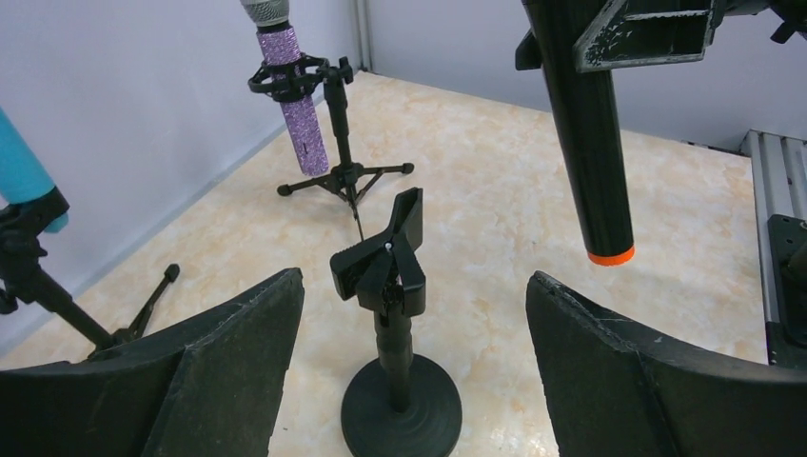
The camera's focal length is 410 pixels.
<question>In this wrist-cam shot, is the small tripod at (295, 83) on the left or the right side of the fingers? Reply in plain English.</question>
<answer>Going by the photo, left.</answer>
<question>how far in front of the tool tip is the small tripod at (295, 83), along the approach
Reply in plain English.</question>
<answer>33.5 cm.</answer>
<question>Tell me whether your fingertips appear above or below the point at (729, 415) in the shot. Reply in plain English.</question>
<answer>In the shot, the fingertips are above the point at (729, 415).</answer>
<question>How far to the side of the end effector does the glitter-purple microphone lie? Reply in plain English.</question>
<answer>Something like 13.1 cm left.</answer>
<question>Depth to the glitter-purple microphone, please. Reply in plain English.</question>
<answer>51.8 cm or so.</answer>
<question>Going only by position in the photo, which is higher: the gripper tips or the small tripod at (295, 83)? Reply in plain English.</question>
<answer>In the photo, the small tripod at (295, 83) appears higher than the gripper tips.</answer>
